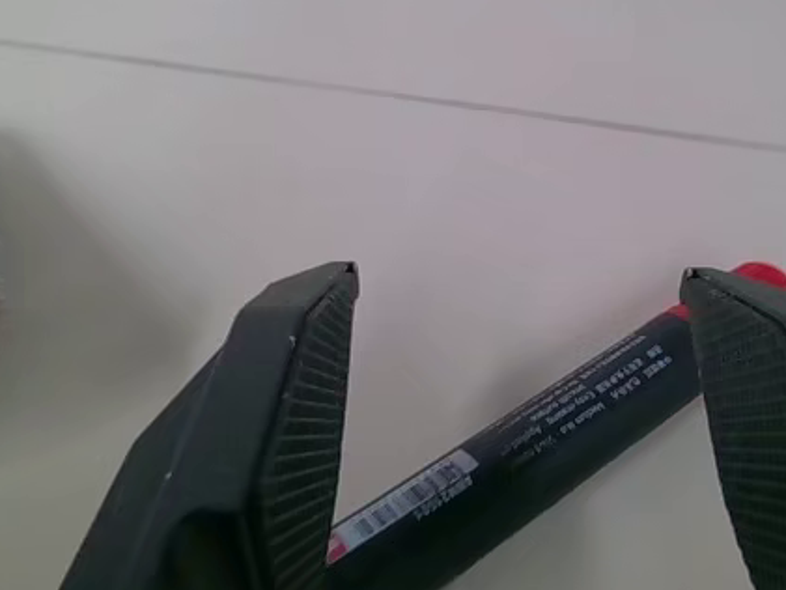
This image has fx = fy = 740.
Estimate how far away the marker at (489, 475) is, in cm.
12.2
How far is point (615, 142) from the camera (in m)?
0.204
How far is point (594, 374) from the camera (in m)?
0.139
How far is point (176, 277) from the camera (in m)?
0.166
